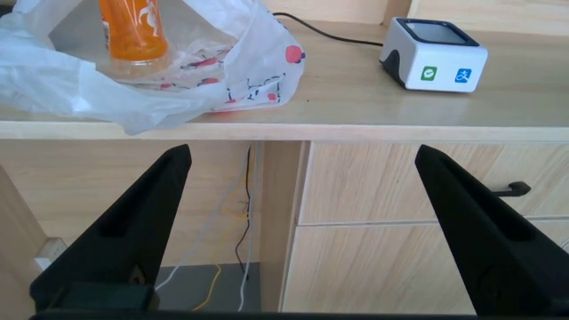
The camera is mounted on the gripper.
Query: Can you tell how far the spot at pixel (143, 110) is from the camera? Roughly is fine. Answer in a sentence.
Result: It's roughly 193 mm from the lens.
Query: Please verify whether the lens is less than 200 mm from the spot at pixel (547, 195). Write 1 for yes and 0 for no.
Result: 0
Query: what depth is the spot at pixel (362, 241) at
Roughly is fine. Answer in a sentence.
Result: The spot at pixel (362, 241) sits about 430 mm away.
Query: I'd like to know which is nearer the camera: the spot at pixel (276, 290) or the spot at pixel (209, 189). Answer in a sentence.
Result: That's the spot at pixel (276, 290).
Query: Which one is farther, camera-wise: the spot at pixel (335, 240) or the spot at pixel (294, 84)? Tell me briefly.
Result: The spot at pixel (335, 240), I'd say.
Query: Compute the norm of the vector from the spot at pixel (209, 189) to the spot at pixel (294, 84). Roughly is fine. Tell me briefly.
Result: Looks like 642 mm.
